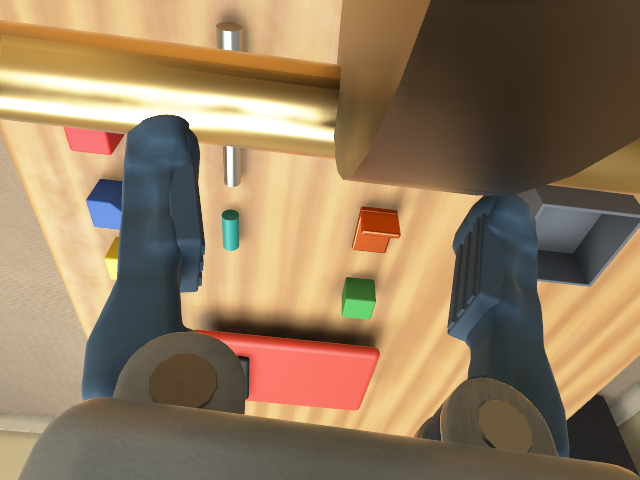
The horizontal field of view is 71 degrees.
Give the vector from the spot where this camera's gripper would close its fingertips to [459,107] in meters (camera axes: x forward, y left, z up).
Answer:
(-0.072, -0.011, 0.000)

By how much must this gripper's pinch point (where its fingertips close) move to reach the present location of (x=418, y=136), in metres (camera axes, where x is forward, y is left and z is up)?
(-0.065, -0.008, -0.001)

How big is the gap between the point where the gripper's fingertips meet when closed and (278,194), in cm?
39.6

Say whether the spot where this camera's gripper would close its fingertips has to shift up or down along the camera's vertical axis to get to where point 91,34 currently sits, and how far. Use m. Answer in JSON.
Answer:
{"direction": "up", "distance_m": 0.052}

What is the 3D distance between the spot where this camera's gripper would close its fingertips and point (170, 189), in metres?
0.046

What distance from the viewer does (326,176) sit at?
494 millimetres

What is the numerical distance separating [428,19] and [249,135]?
11.5 cm

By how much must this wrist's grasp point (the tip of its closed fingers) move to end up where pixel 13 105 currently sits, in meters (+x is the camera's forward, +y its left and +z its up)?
(0.021, 0.103, 0.028)

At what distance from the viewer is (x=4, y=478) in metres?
2.523

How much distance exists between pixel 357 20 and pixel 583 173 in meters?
0.099

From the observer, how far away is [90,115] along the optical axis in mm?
145

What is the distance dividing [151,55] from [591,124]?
13.1 cm

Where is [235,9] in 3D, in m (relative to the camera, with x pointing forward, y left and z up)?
(0.379, 0.071, 0.195)

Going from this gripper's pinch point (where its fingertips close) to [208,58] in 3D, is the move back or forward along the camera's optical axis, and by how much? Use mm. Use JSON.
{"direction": "forward", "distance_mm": 20}

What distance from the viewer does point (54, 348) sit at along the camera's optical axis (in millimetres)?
2212

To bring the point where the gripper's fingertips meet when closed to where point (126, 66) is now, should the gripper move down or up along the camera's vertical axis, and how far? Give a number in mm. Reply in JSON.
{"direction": "up", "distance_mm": 39}

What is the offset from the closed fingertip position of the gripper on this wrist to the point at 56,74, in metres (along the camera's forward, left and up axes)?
(0.015, 0.085, 0.036)

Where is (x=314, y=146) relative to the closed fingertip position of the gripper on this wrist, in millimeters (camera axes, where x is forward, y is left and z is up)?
(29, 6, 17)

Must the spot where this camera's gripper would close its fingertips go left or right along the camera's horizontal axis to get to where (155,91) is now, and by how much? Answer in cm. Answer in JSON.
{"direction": "left", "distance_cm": 5.6}

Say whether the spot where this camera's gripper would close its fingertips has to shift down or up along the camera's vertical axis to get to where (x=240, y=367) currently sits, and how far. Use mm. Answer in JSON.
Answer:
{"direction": "down", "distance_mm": 34}
